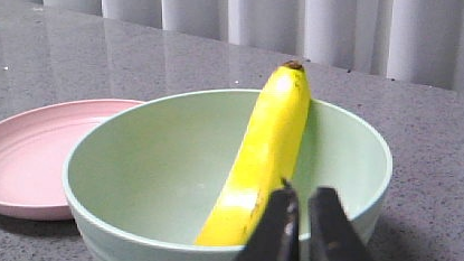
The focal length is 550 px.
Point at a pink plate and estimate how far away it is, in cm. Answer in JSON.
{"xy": [8, 167], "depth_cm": 48.6}
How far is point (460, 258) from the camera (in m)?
0.393
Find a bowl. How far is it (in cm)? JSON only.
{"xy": [144, 176], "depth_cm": 39.3}
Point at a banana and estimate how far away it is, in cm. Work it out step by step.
Pixel: (264, 165)
Edge pixels: (239, 149), (292, 172)
Size in pixels = sqrt((292 - 239)**2 + (172 - 149)**2) = 58 px
Real size ~ 3.9 cm
Depth = focal length * real size / size in pixels = 550 * 3.9 / 58 = 37.0 cm
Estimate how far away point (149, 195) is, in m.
0.390
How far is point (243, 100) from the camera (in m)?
0.427
